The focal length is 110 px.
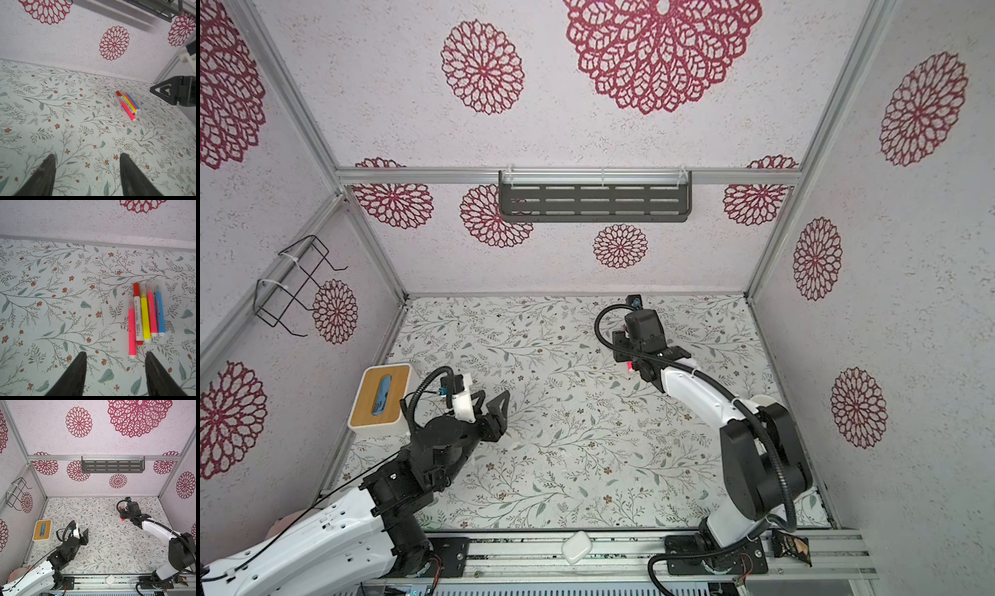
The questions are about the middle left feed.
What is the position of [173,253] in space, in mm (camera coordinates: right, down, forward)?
(242, -132, 311)

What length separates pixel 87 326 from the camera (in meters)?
0.280

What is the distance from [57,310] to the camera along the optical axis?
316mm

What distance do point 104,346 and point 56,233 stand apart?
433 mm

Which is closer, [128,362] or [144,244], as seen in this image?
[128,362]

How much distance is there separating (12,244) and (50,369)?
0.456 meters

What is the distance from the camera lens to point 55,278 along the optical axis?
0.364m

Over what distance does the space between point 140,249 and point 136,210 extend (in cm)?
10.4

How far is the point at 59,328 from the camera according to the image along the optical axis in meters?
0.293

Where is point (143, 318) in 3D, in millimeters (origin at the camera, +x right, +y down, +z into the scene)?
(107, 44, 243)

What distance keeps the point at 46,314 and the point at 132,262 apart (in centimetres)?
28.1

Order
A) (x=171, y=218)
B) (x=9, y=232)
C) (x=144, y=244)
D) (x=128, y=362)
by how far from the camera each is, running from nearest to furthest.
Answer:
(x=128, y=362), (x=171, y=218), (x=144, y=244), (x=9, y=232)

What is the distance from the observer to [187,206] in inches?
9.84

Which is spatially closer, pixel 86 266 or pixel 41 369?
pixel 41 369

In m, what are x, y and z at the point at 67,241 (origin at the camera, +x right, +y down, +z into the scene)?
(-0.110, -0.205, 0.440)

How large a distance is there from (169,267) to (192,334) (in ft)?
0.600

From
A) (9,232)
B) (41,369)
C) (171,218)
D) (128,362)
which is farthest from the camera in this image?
(9,232)

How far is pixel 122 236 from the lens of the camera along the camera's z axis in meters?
0.383

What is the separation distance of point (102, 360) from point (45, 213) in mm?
467

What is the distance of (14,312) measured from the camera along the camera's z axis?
342 millimetres

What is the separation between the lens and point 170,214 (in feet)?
0.913

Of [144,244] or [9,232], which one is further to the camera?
[9,232]

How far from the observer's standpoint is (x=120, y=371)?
0.226 metres
